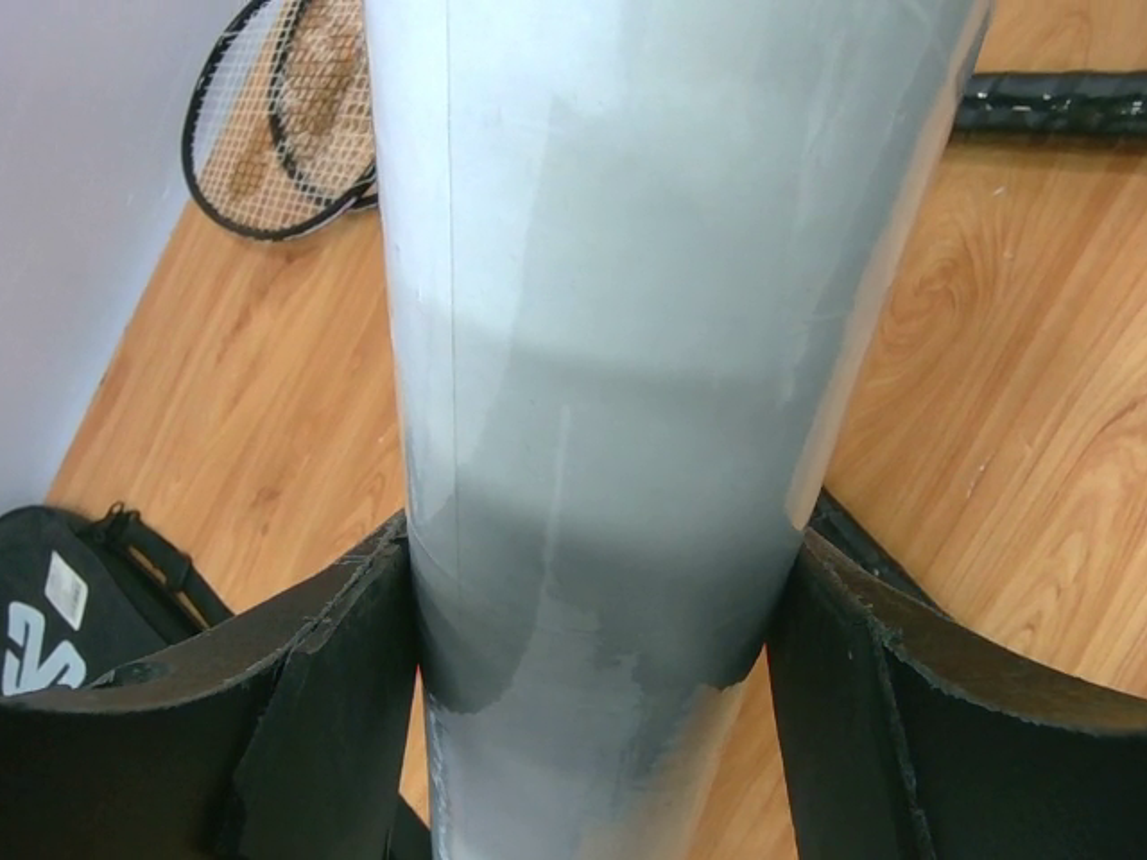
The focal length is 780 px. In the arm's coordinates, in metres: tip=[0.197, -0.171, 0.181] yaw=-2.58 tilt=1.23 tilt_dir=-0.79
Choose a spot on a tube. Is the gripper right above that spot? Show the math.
Tube: pixel (656, 156)
Where the gripper would land: (837, 592)
Gap right in the image ≈ 0.054 m (measured parallel to the ground, though from here the point appears left of the landing spot)
Gap up in the image ≈ 0.016 m
Image right, in the arm's axes = (cos(yaw), sin(yaw)) = (cos(-2.58), sin(-2.58)) = (-0.846, -0.533)
Image up, in the arm's axes = (-sin(yaw), cos(yaw)) = (0.533, -0.846)
Move = gap right × image right + gap up × image up = 0.054 × (-0.846, -0.533) + 0.016 × (0.533, -0.846) = (-0.037, -0.042) m
Goal = tip + move = (0.197, -0.171) + (-0.037, -0.042) = (0.160, -0.213) m
Length of the move = √((-0.037)² + (-0.042)²) = 0.056 m
Lined up (within 0.02 m)? 0.056 ≥ 0.02, so no
